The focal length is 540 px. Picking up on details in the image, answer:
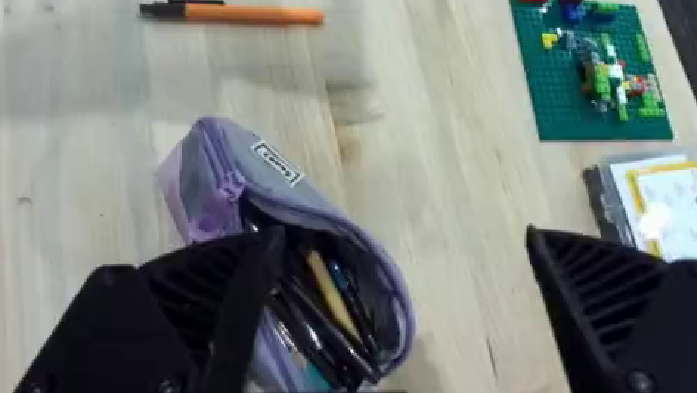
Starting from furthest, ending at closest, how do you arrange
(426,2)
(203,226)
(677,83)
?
1. (677,83)
2. (426,2)
3. (203,226)

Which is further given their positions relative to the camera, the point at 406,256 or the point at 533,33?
the point at 533,33

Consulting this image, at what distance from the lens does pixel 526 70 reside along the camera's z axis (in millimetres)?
515

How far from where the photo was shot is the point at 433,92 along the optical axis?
487mm

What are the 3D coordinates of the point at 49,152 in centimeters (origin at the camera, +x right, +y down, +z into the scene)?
(-20.9, -3.1, 40.2)

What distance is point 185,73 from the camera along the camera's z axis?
1.450 ft

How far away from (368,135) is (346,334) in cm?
17.2

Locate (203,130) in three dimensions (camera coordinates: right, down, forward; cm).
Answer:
(-9.2, -4.2, 35.4)

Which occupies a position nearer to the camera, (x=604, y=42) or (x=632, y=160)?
(x=632, y=160)

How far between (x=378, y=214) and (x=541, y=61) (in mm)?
238

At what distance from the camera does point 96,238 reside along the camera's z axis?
0.39m

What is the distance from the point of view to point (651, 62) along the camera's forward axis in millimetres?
552

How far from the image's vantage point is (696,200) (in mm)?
470

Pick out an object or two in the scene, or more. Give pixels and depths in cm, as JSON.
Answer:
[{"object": "black pen", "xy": [313, 318], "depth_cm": 37.2}, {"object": "bag", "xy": [225, 170], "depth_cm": 32.8}]

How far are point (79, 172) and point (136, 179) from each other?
38mm

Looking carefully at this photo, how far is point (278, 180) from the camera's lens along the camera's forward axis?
0.35m

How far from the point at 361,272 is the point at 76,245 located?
0.20m

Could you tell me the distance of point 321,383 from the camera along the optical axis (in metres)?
0.37
